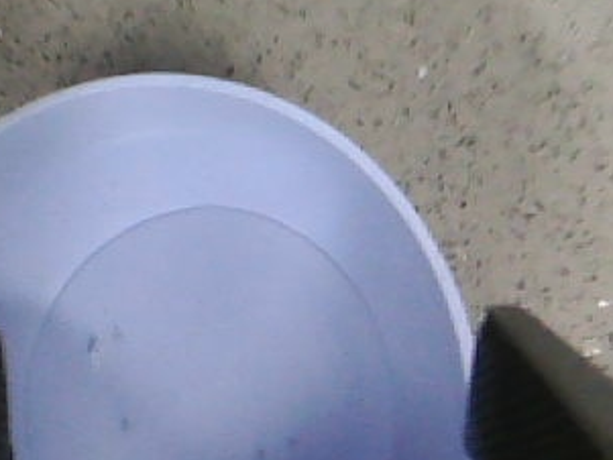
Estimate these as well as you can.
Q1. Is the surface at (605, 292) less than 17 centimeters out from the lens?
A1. no

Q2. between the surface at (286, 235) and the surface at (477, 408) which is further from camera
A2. the surface at (286, 235)

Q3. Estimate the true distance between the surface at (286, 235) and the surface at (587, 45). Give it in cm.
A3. approximately 10.1 centimeters

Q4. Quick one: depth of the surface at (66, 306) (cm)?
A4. approximately 28.7 centimeters

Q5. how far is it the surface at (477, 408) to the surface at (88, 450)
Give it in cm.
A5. approximately 19.0 centimeters

